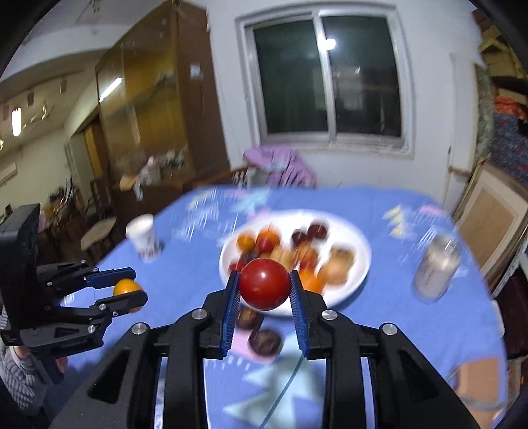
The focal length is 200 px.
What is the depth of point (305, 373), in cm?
19.2
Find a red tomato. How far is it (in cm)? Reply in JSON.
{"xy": [264, 286], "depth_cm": 10.4}
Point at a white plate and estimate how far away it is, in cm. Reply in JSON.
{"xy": [343, 233], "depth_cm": 37.9}
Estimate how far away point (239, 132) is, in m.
1.43
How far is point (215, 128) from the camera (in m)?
1.35
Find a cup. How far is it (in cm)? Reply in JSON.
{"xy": [140, 233], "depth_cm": 37.8}
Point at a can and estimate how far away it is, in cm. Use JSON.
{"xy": [435, 262], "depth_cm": 20.6}
